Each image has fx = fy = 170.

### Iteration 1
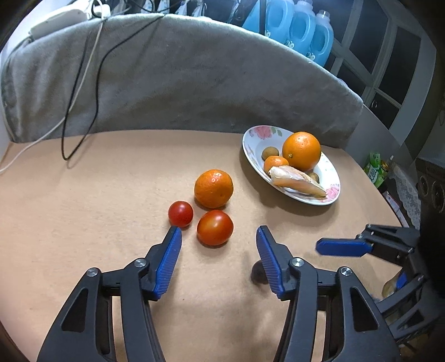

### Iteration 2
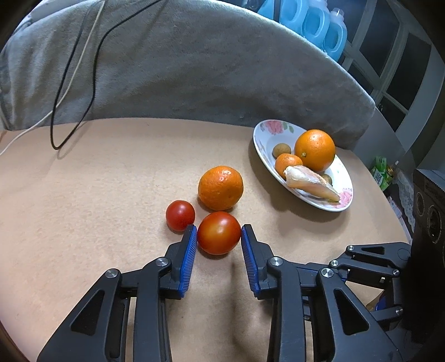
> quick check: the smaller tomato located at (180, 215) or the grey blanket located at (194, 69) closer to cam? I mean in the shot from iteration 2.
The smaller tomato
